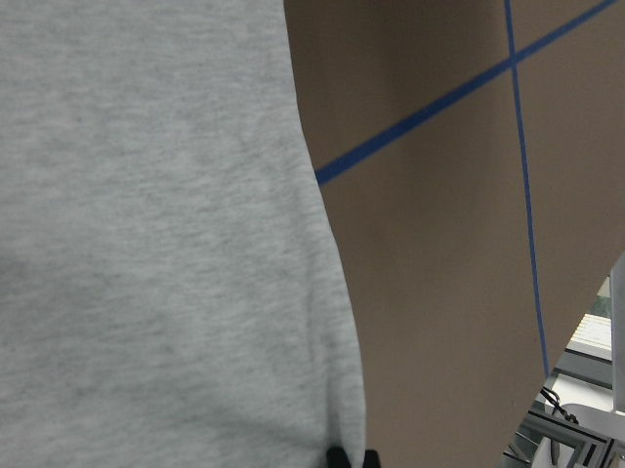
Operator: How far back from the lens is point (465, 212)? Don't use digits.
Robot: Thirty-eight centimetres.
Operator: Check whether the distance from the camera to point (369, 257) is below 13 centimetres. Yes or no?
Robot: No.
Operator: Camera-to-point (284, 429) range? Don't use digits.
Robot: Eighteen centimetres.
